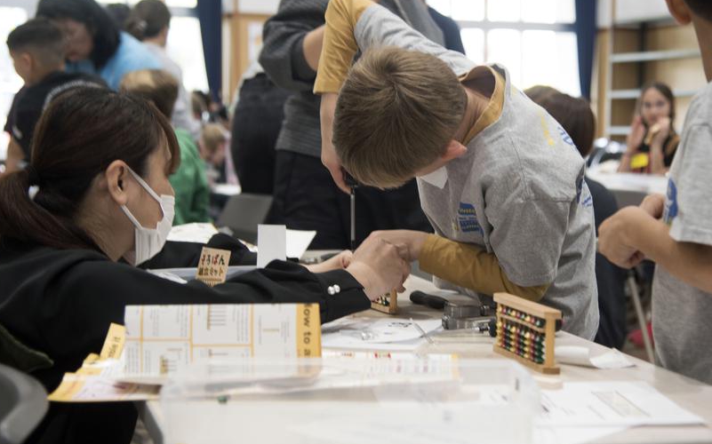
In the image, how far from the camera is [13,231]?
134 centimetres

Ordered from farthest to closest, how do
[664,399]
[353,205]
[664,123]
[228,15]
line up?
[228,15] → [664,123] → [353,205] → [664,399]

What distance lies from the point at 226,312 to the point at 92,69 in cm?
293

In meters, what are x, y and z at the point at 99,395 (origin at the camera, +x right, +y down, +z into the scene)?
(-0.30, 0.20, 0.98)

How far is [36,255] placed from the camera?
50.0 inches

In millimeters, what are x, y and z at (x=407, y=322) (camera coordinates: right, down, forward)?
(90, 176, 1448)

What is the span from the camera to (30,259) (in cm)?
123

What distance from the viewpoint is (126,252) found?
156cm

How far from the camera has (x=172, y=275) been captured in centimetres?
163

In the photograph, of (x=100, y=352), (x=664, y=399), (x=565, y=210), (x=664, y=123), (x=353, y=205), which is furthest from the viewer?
(x=664, y=123)

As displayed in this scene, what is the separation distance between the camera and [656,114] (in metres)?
6.17

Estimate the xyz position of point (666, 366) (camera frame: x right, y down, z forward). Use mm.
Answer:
(485, 226, 1296)

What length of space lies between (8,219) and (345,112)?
1.88ft

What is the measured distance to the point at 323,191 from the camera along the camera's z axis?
2.32 m

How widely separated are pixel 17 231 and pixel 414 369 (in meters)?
0.75

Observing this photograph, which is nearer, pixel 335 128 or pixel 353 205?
pixel 335 128

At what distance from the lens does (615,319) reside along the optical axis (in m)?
2.40

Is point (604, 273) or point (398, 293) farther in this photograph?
point (604, 273)

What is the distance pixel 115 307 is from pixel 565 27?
12013mm

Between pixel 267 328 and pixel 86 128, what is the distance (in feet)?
1.95

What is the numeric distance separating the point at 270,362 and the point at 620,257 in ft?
1.86

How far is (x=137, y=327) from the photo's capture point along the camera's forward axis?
39.8 inches

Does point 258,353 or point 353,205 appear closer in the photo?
point 258,353
